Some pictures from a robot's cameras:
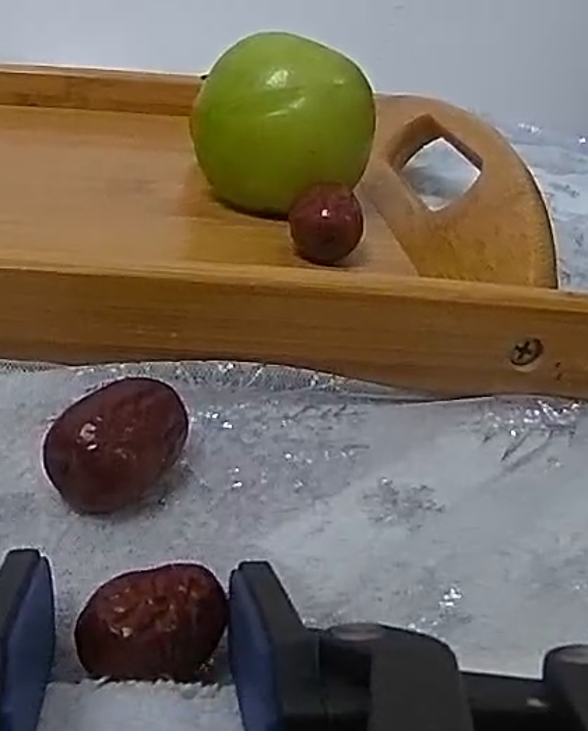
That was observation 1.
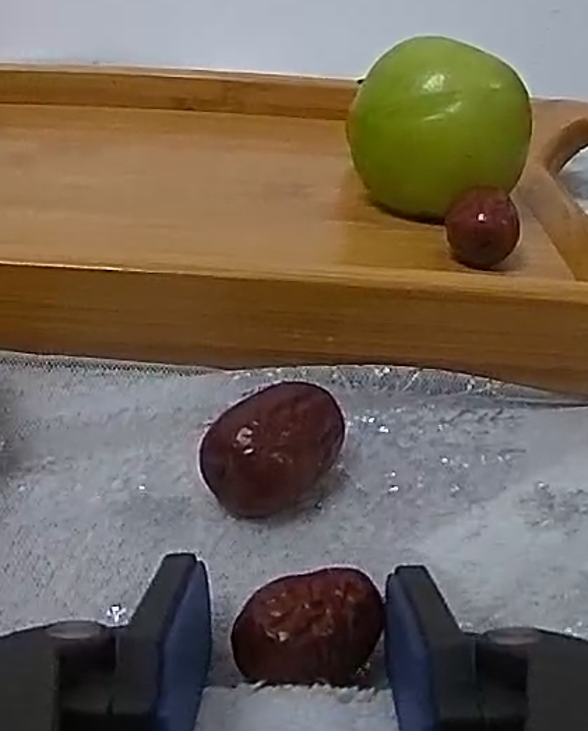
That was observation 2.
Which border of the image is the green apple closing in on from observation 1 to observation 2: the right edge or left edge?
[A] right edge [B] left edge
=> [A]
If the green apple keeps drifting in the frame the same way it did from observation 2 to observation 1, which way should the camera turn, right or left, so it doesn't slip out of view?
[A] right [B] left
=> [B]
